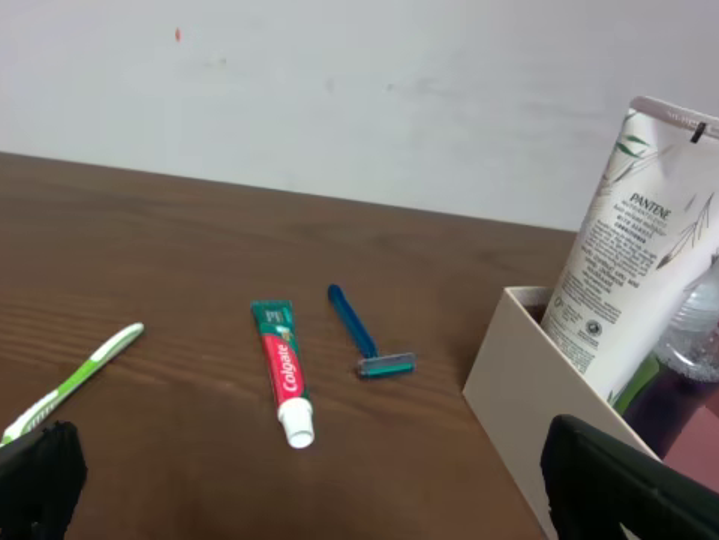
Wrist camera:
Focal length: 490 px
- Would you disagree or agree that, from the camera's view, the white lotion tube is not on the gripper's left?
- agree
- Rotate the picture 90 degrees clockwise: which edge, bottom or top, is the white lotion tube now closer to?
- bottom
